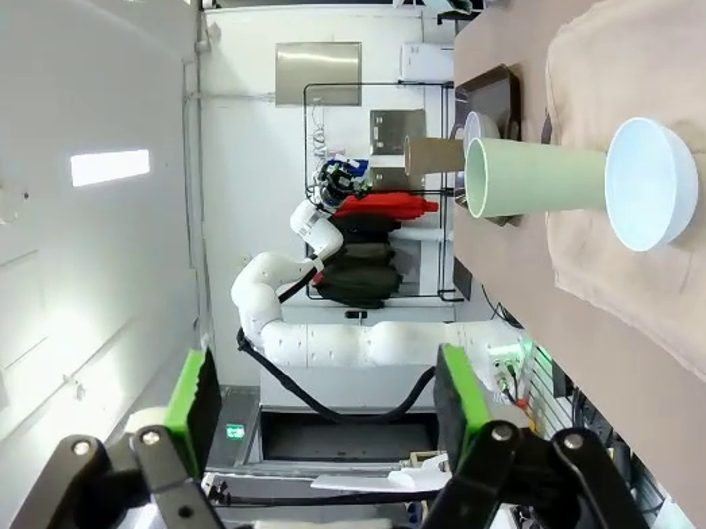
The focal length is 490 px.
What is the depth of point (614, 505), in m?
0.07
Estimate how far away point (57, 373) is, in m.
2.26
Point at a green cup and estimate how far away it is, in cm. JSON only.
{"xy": [516, 177], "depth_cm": 46.1}
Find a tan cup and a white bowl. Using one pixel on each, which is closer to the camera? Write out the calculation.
Tan cup: at (425, 155), depth ~ 99.1 cm
White bowl: at (651, 169), depth ~ 34.9 cm
Comparison: 34.9 < 99.1
Closer: white bowl
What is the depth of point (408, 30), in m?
4.34
